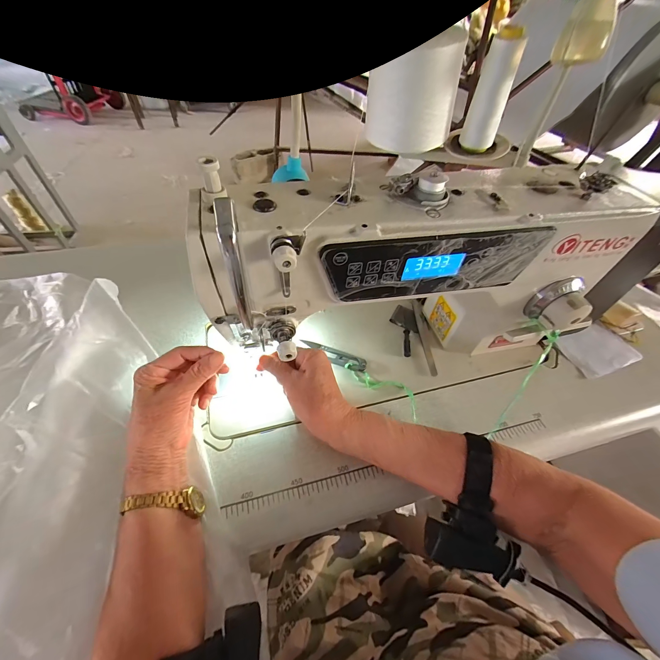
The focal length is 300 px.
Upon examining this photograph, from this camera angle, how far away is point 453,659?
298 millimetres

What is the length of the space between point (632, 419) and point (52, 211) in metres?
2.131

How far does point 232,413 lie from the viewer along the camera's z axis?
1.149 feet

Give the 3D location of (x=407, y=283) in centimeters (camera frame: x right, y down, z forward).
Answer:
(7.0, -4.2, 27.1)

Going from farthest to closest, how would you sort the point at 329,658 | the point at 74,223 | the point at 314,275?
the point at 74,223 > the point at 329,658 > the point at 314,275

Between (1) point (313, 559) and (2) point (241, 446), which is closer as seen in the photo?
(2) point (241, 446)

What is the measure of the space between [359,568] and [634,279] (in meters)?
0.540

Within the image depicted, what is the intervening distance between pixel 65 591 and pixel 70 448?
107 mm

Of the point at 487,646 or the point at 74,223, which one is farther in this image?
the point at 74,223

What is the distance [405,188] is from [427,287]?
0.089m

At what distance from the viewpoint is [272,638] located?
0.397 m

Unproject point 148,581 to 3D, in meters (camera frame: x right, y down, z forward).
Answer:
(-0.132, 0.184, 0.219)

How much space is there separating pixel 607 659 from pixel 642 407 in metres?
0.280

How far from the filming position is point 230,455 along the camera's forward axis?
32.0cm

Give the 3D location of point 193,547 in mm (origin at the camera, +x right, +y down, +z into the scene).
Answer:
(-115, 183, 252)

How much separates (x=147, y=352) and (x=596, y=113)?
186.8 cm

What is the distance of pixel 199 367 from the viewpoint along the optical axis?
293 mm

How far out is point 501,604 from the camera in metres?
0.377

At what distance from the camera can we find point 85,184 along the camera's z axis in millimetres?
1785

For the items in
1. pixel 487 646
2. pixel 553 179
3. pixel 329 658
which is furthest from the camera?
pixel 329 658

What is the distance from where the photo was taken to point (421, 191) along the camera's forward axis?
0.252 metres

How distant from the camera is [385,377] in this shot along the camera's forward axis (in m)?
0.395

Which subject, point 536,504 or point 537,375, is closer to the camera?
point 536,504
